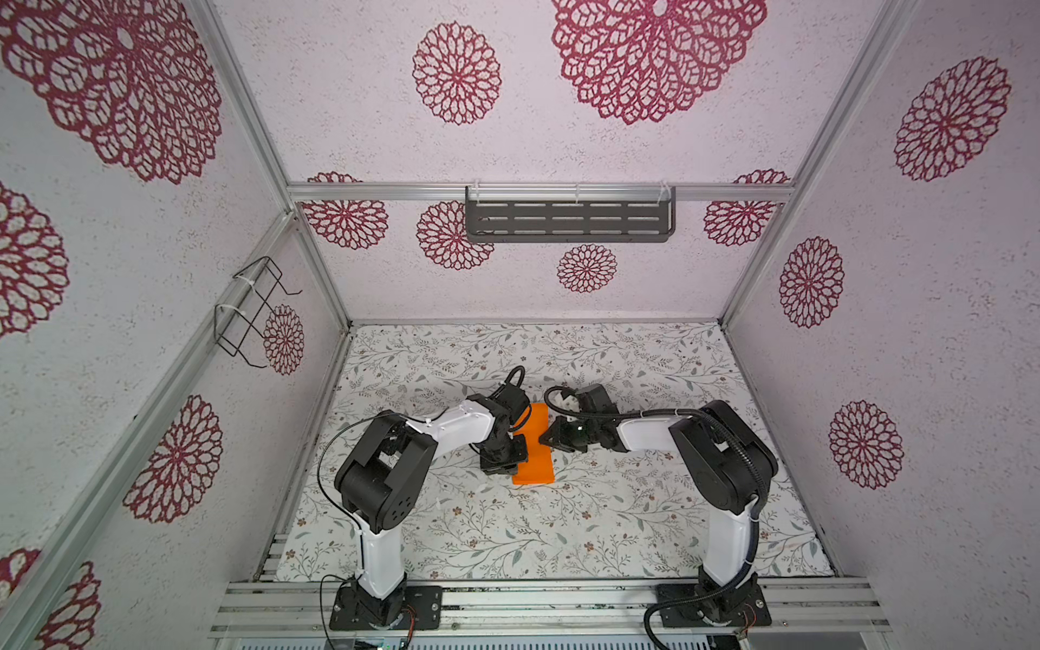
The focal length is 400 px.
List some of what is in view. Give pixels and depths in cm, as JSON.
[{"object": "aluminium front rail frame", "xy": [248, 606], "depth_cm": 76.7}]
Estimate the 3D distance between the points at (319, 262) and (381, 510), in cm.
83.1
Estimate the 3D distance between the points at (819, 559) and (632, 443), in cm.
48.7
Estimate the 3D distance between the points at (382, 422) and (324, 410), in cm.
62.2
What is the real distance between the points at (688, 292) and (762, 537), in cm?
68.8
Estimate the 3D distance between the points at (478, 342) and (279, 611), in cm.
76.0
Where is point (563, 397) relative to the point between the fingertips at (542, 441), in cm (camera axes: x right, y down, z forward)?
4.8, -10.8, -2.9
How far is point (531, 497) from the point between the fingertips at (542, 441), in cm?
14.2
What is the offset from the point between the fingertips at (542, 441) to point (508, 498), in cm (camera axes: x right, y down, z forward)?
-8.1, 10.8, -9.0
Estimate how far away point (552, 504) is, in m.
0.884
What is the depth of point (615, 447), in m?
0.774
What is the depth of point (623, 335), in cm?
121.5
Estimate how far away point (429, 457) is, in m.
0.514
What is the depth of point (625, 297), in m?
1.234
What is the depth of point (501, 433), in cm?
72.3
